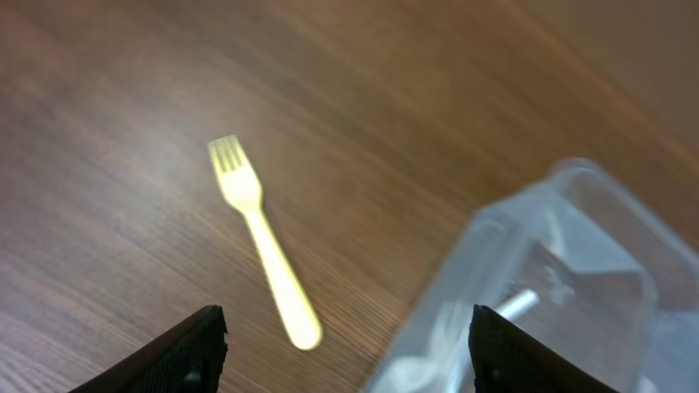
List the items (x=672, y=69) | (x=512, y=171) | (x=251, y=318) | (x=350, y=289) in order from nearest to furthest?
1. (x=251, y=318)
2. (x=350, y=289)
3. (x=512, y=171)
4. (x=672, y=69)

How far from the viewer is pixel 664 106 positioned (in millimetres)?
381

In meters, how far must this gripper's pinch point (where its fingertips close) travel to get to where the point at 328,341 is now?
0.17

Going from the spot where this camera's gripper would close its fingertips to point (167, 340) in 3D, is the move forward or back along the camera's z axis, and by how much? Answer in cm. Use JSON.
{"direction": "back", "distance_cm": 2.3}

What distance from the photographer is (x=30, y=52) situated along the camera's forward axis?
24.8cm

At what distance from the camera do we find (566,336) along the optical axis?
0.30 metres

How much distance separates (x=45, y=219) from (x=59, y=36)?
0.14m

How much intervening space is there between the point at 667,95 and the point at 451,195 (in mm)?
278

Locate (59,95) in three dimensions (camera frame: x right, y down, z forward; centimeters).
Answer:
(-20.4, -7.2, 24.7)

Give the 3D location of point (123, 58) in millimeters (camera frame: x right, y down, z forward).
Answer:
(-170, -105, 264)

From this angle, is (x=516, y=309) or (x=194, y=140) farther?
(x=516, y=309)

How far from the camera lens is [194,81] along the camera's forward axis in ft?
0.90

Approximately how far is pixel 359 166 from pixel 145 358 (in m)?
0.24

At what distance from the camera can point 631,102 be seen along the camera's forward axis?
1.286 ft

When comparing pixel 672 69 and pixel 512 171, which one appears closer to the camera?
pixel 512 171

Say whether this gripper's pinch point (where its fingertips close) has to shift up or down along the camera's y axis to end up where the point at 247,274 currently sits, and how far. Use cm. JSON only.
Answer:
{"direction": "down", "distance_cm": 2.1}

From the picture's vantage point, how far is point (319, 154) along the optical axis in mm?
285

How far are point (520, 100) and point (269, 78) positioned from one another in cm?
24.4

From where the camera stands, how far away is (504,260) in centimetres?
30.4

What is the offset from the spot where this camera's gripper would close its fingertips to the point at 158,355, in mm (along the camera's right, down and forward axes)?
(-35, -4, -29)

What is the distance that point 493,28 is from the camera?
1.195 feet

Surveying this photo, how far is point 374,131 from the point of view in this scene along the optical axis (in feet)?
0.99

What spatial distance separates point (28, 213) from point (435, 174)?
29.3 centimetres

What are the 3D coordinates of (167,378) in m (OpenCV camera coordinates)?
(-0.035, 0.035, 0.067)

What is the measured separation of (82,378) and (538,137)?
409 mm

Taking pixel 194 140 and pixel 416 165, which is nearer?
pixel 194 140

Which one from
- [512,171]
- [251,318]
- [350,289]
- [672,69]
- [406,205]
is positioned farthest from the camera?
[672,69]
